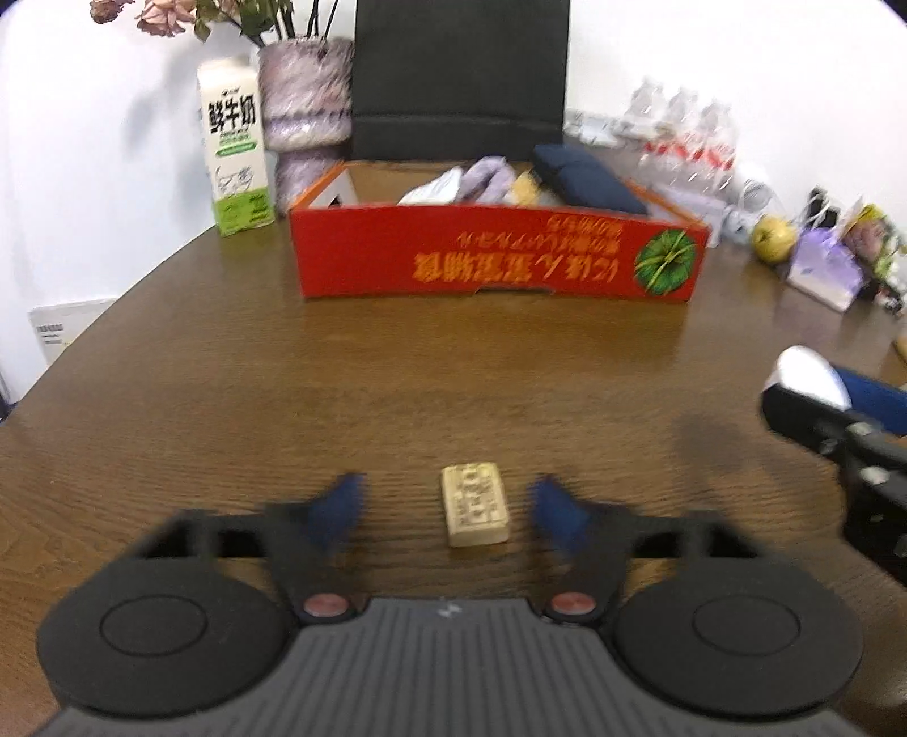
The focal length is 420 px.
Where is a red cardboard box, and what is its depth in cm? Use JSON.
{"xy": [357, 244], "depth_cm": 27.9}
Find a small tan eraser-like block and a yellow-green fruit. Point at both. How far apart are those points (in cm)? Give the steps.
Small tan eraser-like block: at (477, 515), depth ≈ 14.6 cm
Yellow-green fruit: at (772, 239), depth ≈ 43.2 cm
Difference in the image plane ≈ 49.3 cm
Depth difference = 43.2 − 14.6 = 28.6 cm
Straight-line distance = √(difference in the image plane² + depth difference²) = √(49.3² + 28.6²) = 57.0 cm
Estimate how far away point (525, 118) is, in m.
0.43
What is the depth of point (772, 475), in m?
0.17
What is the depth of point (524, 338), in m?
0.27
